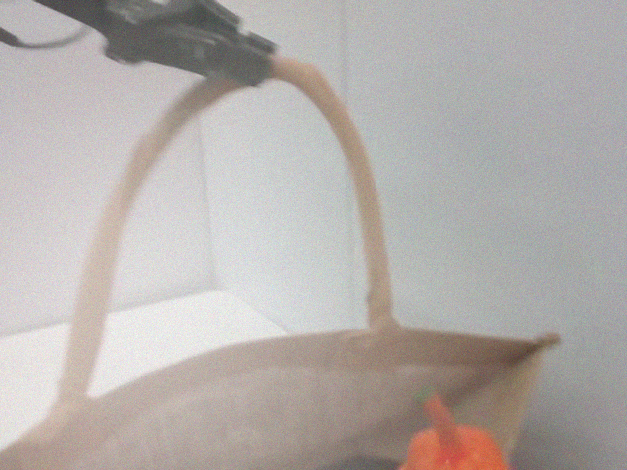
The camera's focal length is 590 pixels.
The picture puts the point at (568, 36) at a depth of 36.9 cm.
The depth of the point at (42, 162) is 82.5 cm.
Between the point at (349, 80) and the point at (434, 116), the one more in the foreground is the point at (434, 116).
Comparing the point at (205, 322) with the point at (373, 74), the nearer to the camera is the point at (373, 74).
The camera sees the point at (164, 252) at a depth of 95.8 cm.
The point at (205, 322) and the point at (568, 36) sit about 64.5 cm from each other.
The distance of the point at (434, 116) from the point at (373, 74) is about 9.0 cm.
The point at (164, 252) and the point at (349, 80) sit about 49.9 cm from each other.
